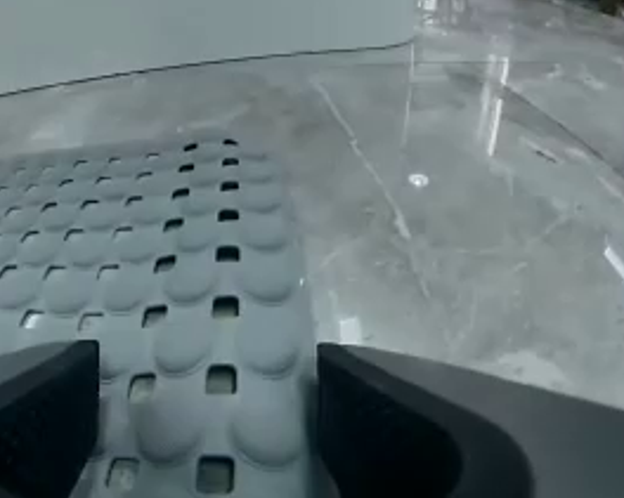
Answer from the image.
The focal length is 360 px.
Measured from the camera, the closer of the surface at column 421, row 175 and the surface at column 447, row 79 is the surface at column 421, row 175.
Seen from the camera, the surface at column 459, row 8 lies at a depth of 66.8 centimeters.
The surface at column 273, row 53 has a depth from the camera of 39.1 centimeters.
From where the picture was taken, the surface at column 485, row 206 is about 18.0 centimeters away.
